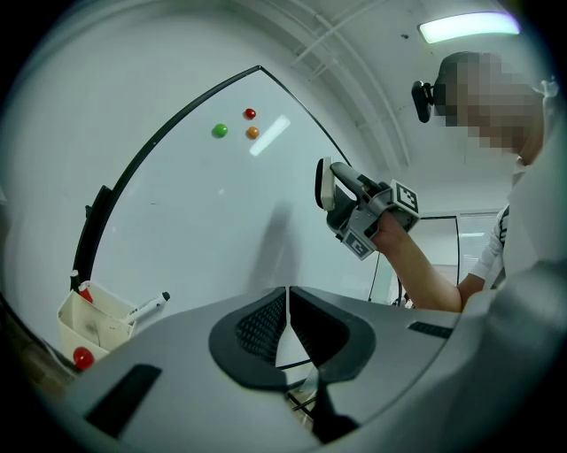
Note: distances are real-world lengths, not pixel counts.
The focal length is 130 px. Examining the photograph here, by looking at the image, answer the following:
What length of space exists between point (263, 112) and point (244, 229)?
33.0 centimetres

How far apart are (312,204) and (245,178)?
0.715 ft

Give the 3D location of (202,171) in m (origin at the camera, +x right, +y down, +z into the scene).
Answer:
(-0.167, -0.102, 0.226)

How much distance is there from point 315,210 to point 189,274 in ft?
1.222

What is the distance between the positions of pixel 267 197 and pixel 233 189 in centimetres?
8.4

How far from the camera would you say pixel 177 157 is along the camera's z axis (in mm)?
195

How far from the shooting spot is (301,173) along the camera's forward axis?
0.389 metres

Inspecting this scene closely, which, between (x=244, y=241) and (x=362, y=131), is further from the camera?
(x=362, y=131)

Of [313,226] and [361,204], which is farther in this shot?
[313,226]

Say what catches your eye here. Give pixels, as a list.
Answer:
- black-capped marker [151, 307]
- strip lamp [467, 27]

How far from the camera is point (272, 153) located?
12.90 inches

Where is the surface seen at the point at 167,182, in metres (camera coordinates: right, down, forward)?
(-0.215, -0.073, 0.187)

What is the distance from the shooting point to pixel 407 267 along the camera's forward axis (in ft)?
0.581

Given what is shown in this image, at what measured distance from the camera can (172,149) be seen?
0.188 metres

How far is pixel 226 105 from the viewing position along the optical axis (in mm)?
249

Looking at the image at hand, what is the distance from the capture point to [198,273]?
0.216 meters

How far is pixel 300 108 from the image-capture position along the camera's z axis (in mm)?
409

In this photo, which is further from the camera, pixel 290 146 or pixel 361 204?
pixel 290 146
